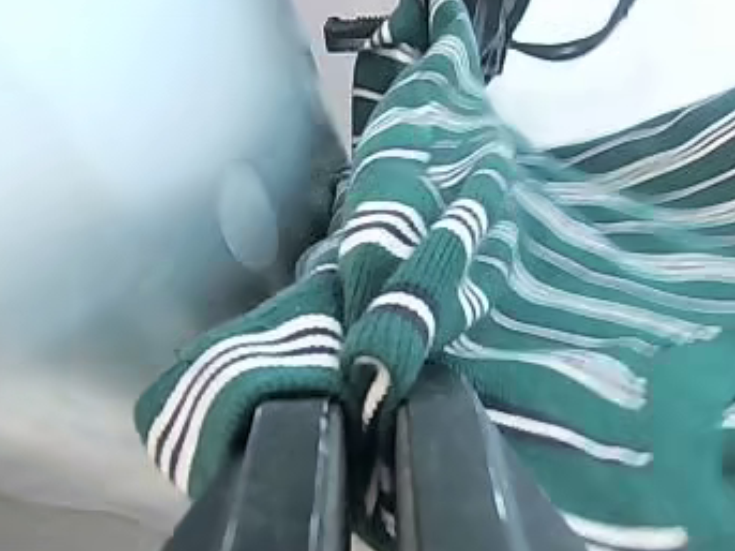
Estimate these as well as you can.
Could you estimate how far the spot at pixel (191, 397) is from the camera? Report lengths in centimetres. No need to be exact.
8

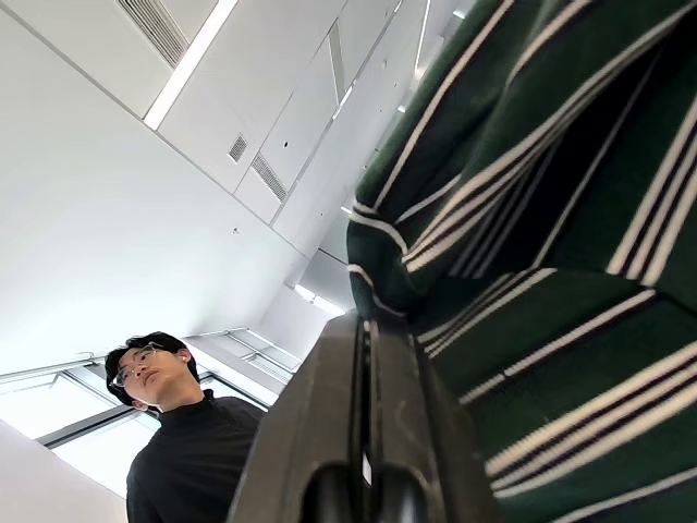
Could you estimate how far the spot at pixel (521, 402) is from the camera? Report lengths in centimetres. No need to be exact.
9

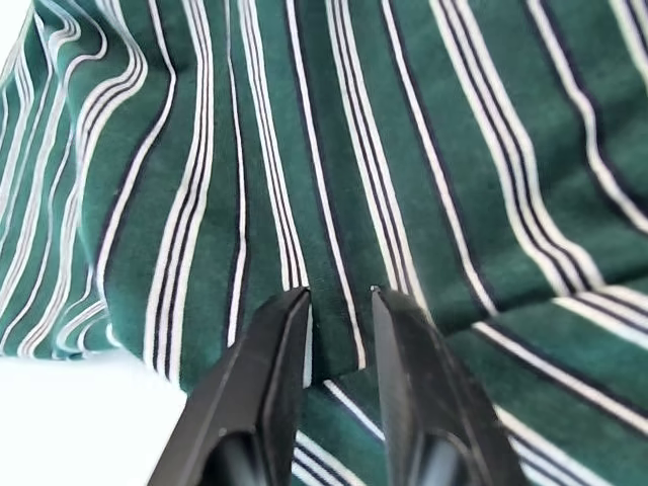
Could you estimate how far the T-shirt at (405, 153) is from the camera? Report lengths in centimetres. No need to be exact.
10

